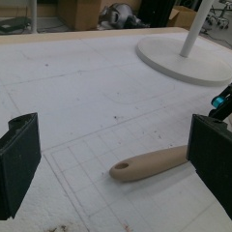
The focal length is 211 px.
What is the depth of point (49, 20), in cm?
251.1
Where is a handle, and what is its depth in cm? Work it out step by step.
Pixel: (150, 163)
Edge pixels: (146, 154), (152, 175)
Span in pixels = √((152 − 146)² + (175 − 154)²) = 22 px
Actual span ≈ 2.1 cm
Distance = focal length × actual span / span in pixels = 211 × 2.1 / 22 = 20.1 cm
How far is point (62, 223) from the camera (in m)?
0.162
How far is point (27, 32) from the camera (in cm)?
202.6
